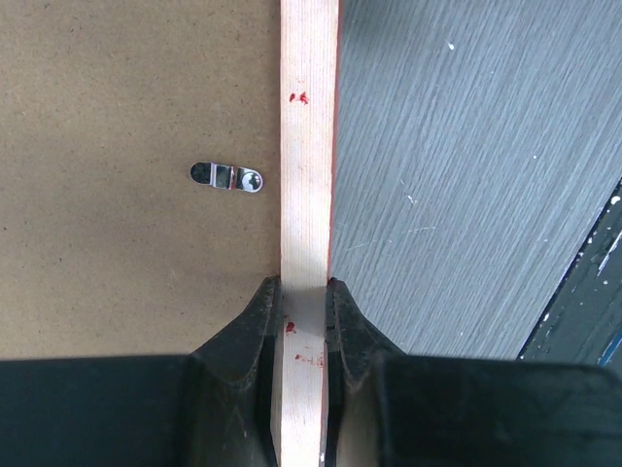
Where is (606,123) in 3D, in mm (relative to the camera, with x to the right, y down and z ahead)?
(162, -61, 230)

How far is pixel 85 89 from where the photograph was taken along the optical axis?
0.625 ft

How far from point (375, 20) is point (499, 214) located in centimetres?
12.6

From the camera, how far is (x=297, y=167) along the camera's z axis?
0.127 meters

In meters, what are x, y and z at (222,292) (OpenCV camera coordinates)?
(-0.049, 0.033, 0.233)

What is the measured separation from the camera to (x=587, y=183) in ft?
0.791

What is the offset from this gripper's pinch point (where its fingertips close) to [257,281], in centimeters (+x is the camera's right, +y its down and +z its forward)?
(-2.6, 0.8, 8.5)

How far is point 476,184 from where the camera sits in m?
0.233

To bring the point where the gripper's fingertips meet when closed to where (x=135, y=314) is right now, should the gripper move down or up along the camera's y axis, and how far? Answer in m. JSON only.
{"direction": "down", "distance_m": 0.027}

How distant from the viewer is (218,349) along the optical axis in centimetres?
8.3

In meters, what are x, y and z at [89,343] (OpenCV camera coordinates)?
(-0.126, 0.063, 0.236)

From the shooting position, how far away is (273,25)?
0.622 feet

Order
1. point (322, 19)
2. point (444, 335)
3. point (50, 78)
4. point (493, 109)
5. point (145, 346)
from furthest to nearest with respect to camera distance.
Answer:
point (444, 335), point (145, 346), point (493, 109), point (50, 78), point (322, 19)

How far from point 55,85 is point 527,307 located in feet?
0.950

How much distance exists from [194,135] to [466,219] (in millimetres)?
155

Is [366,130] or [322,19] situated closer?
[322,19]

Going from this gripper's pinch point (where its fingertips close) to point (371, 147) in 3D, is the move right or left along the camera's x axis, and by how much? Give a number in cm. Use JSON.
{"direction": "right", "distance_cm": 3.5}

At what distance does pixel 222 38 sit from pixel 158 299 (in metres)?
0.138

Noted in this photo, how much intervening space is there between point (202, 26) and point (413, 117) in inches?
4.32

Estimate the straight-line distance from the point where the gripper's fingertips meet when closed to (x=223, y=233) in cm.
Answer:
8.6

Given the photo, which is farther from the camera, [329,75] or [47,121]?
[47,121]

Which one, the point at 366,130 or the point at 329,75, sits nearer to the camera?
the point at 329,75

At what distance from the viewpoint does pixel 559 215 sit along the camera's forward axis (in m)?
0.246

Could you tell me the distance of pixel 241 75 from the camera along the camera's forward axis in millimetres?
195

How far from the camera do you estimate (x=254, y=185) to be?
21.4 centimetres

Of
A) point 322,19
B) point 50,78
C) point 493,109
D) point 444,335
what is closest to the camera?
point 322,19

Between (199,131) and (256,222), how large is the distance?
0.053m
